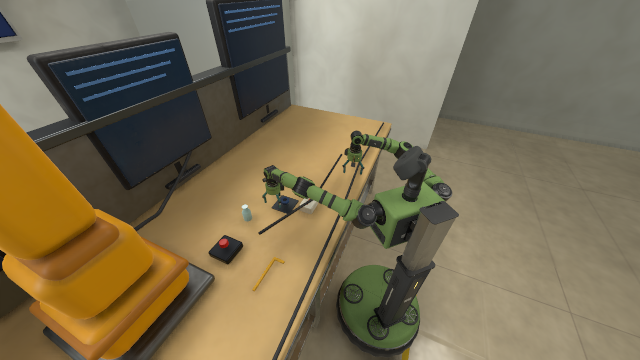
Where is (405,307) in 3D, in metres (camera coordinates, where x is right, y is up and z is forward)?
(0.495, -0.738, 1.354)

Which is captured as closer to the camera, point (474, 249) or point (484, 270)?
point (484, 270)

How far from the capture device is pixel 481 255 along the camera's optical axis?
2.134 metres

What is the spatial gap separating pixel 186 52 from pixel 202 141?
9.605ft

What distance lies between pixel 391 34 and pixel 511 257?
2711 millimetres

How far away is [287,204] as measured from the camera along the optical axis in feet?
4.642

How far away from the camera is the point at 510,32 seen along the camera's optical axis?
329.6 cm

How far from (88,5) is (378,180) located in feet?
17.155

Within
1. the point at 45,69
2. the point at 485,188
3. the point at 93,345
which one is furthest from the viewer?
the point at 485,188

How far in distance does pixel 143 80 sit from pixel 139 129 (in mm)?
241

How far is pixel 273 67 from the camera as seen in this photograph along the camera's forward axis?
2057 mm

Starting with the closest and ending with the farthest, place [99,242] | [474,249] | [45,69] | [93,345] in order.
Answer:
[99,242], [93,345], [45,69], [474,249]

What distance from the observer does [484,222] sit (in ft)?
7.972

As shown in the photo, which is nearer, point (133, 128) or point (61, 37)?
point (133, 128)

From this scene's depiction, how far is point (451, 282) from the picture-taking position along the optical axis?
1.939m

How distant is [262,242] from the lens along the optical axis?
3.990ft

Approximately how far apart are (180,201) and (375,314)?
1434 millimetres

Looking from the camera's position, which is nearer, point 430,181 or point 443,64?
point 430,181

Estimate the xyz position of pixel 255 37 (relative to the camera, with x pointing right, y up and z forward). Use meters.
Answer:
(-0.485, 1.073, 1.761)

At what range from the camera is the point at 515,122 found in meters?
3.898

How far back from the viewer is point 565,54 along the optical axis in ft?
10.505

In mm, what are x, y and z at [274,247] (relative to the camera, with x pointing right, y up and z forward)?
(-232, -344, 1194)

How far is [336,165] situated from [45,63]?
1462mm
